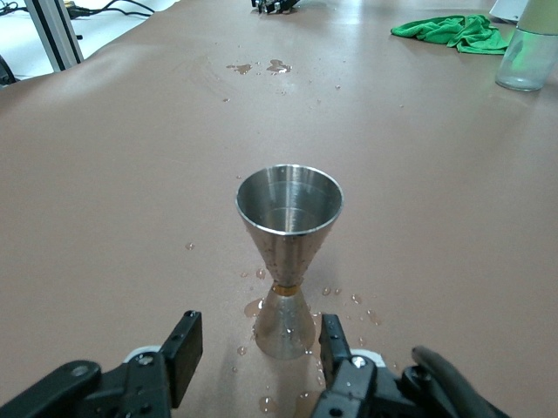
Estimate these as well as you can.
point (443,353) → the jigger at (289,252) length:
5.6 in.
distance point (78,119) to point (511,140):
22.4 in.
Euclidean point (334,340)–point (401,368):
4.1 in.
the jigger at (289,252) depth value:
5.7 in.
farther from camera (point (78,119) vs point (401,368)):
Point (78,119).
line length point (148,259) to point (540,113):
22.0 in.
